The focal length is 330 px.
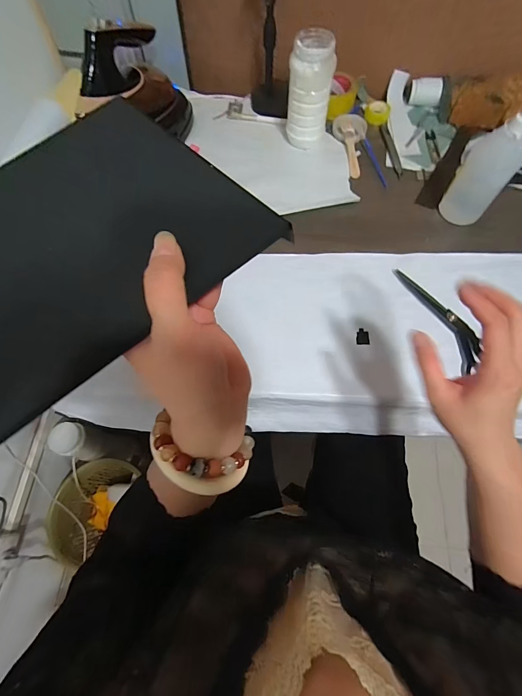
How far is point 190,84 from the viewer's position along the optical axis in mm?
739

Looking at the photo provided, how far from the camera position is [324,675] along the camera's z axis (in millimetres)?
185

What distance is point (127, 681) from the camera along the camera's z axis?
179 millimetres

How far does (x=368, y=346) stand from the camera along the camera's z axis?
20.20 inches

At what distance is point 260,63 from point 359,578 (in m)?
0.927

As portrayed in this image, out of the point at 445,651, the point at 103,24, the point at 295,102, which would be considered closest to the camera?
the point at 445,651

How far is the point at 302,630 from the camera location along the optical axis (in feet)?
0.691

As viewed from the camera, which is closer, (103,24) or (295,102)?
(103,24)

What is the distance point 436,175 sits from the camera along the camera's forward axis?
64.6cm

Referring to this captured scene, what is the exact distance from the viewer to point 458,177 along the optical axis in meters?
0.562

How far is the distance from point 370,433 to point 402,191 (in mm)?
472

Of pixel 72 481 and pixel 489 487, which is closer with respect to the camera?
pixel 489 487

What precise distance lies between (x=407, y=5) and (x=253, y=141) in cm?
38.0

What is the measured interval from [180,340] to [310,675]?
0.202 m

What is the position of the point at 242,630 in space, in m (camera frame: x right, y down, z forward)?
(-0.012, 0.181, 0.210)

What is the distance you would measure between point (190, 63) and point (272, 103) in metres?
0.203

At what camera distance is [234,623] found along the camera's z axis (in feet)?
0.700

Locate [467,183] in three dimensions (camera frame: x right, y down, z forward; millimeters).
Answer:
(346, -276, 549)

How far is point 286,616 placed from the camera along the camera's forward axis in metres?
0.220

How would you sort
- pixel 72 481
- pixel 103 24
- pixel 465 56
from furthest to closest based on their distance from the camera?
pixel 72 481 → pixel 465 56 → pixel 103 24

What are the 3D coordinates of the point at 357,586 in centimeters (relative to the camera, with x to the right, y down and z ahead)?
(7.6, 18.8, 25.9)

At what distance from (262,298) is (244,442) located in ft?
1.048

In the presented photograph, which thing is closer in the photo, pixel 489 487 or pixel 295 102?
pixel 489 487
